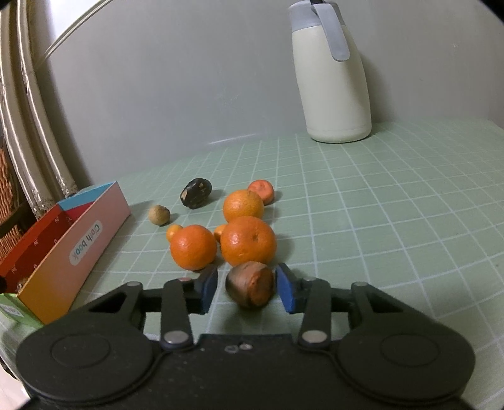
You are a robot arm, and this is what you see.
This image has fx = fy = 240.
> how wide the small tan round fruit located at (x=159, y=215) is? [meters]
My estimate is 0.030 m.
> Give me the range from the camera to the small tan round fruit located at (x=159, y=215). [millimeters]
That's 276 mm.
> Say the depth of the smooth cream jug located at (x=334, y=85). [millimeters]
About 317 mm.
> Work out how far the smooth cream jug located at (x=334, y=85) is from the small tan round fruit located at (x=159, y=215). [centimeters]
I'd say 32.6 cm.
